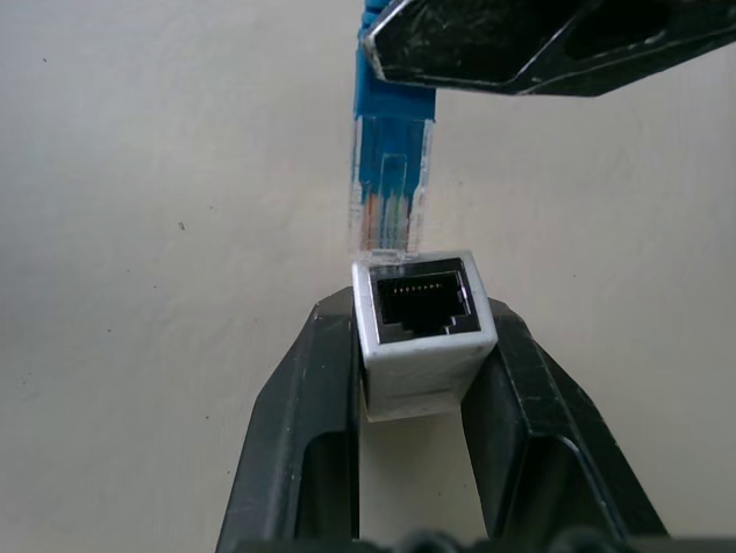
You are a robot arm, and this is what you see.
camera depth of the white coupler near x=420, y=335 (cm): 7.1
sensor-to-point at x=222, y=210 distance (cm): 11.0
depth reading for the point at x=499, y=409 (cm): 6.8
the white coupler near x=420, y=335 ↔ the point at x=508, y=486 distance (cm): 2.5
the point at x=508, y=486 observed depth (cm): 6.5
